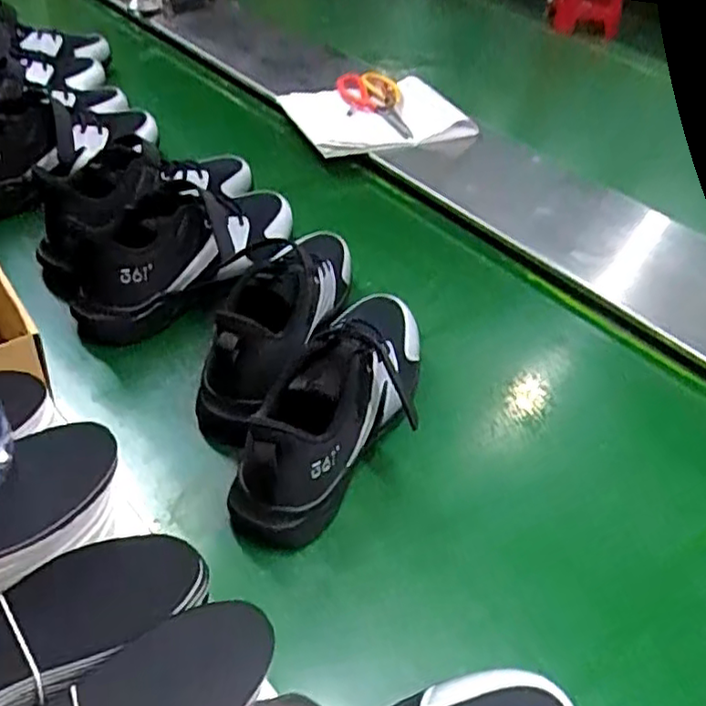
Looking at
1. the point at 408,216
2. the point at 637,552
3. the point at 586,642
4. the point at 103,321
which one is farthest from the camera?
the point at 408,216

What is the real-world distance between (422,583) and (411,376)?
19.9 cm

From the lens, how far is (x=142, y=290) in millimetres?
661

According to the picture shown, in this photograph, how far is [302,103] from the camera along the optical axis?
3.212ft

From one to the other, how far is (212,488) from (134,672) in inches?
8.04

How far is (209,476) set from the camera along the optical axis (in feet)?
1.92

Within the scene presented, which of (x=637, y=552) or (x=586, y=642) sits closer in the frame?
(x=586, y=642)

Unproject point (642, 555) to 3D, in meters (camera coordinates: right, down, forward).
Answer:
(0.252, 0.176, 0.582)

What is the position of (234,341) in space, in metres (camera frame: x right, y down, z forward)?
(-0.094, -0.009, 0.530)

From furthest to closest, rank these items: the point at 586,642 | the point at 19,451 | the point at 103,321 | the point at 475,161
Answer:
1. the point at 475,161
2. the point at 103,321
3. the point at 586,642
4. the point at 19,451

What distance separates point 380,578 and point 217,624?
158mm

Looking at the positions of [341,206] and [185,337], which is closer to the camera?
[185,337]

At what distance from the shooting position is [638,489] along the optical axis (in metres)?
0.62

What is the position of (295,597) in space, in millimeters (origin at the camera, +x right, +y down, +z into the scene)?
(-44, 187, 511)

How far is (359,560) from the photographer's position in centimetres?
52.9

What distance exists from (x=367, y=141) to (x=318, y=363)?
1.738 ft

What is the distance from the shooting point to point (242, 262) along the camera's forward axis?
0.66 metres

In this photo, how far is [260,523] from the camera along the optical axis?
51.8cm

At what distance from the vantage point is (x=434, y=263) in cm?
84.1

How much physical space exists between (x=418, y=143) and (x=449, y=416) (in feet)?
1.62

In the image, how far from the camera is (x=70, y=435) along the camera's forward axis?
457 millimetres

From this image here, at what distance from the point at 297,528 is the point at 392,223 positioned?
0.48 metres

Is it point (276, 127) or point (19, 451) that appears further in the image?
point (276, 127)
